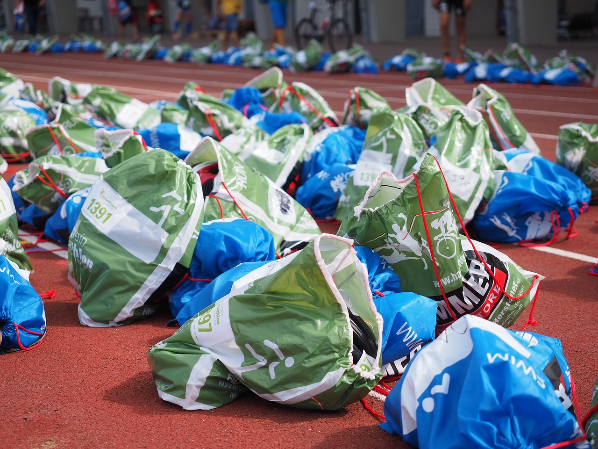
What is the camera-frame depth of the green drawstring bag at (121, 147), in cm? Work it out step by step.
Opposite edges: (98, 151), (137, 132)
Real span across the line of sight ≈ 29.8 cm
Span in pixels = √((137 - 98)² + (151 - 132)²) = 43 px
Focal length ≈ 640 px
Distance = focal length · real span / span in pixels = 640 · 29.8 / 43 = 443.5 cm
